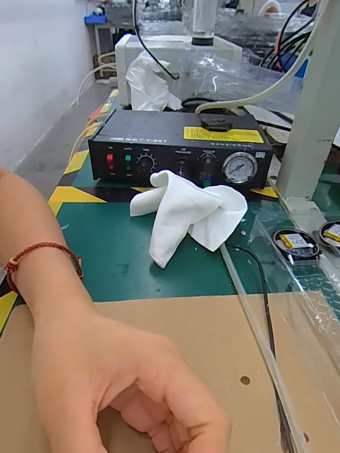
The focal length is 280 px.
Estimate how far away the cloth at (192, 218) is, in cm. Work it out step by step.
Endpoints: (129, 209), (247, 209)
Actual size ≈ 12.6 cm
Size in pixels = 247 − 129 = 118 px
Depth = focal length × actual size / size in pixels = 280 × 12.6 / 118 = 29.9 cm
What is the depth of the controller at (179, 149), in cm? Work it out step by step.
Endpoints: (88, 147), (273, 153)
Actual size ≈ 27.6 cm
Size in pixels = √((273 − 88)² + (153 − 147)²) = 185 px
Depth = focal length × actual size / size in pixels = 280 × 27.6 / 185 = 41.8 cm
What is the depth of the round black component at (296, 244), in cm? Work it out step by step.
Endpoints: (276, 246), (319, 246)
Actual size ≈ 4.5 cm
Size in pixels = 319 − 276 = 43 px
Depth = focal length × actual size / size in pixels = 280 × 4.5 / 43 = 29.3 cm
